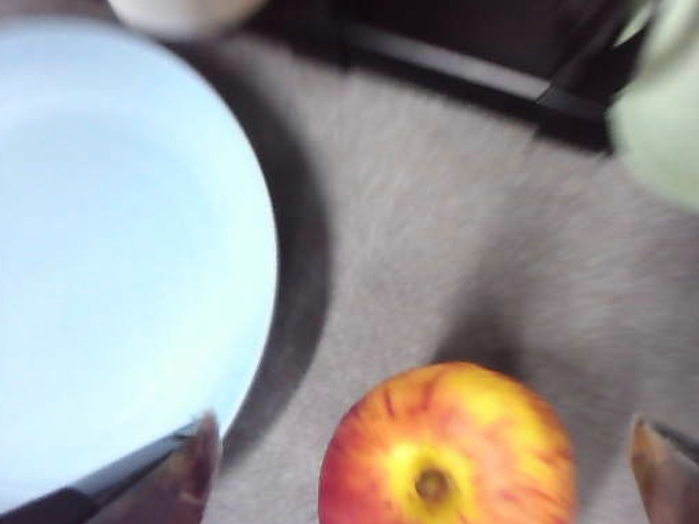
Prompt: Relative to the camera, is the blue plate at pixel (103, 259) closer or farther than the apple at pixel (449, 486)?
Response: farther

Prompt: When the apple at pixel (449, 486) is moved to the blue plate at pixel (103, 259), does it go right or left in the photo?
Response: left

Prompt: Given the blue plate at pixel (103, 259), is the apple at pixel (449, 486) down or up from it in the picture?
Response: down

